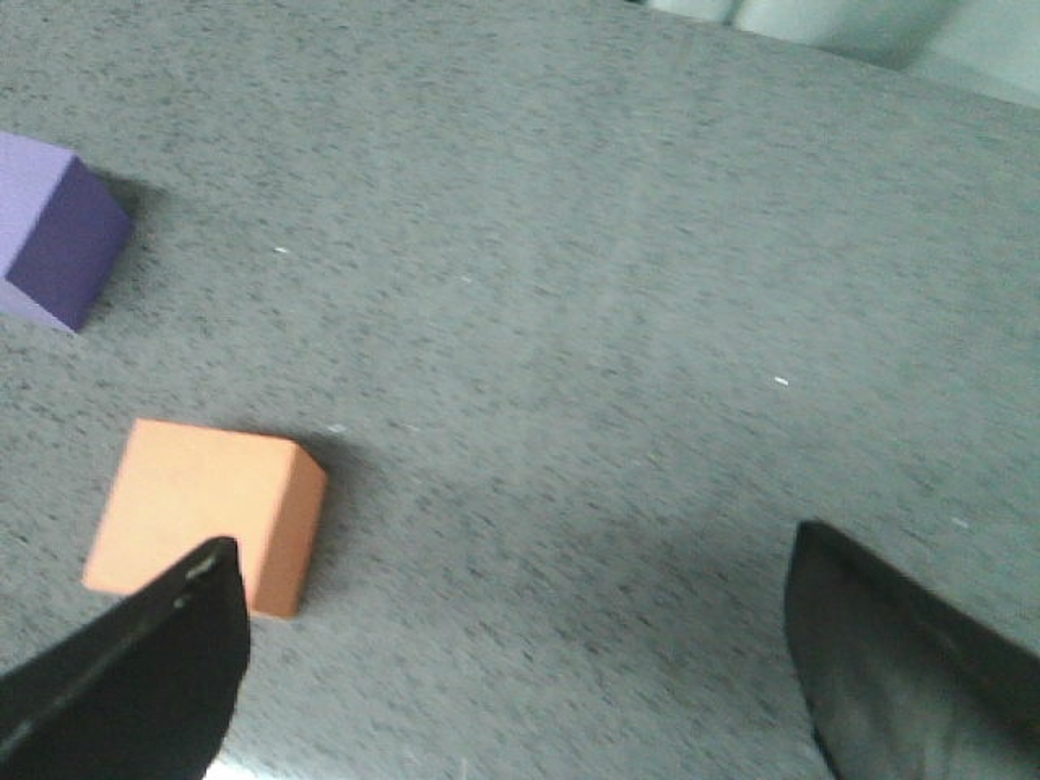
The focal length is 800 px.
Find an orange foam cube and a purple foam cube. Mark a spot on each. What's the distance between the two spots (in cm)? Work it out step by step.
Orange foam cube: pixel (192, 483), depth ~ 28.7 cm
Purple foam cube: pixel (62, 226), depth ~ 33.4 cm
Offset across the image ~ 12.3 cm
Depth offset = 33.4 - 28.7 = 4.7 cm
Total distance = sqrt(offset across the image**2 + depth offset**2) = sqrt(12.3**2 + 4.7**2) = 13.2 cm
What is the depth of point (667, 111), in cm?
41.8
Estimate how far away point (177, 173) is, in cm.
39.6
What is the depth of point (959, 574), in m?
0.343
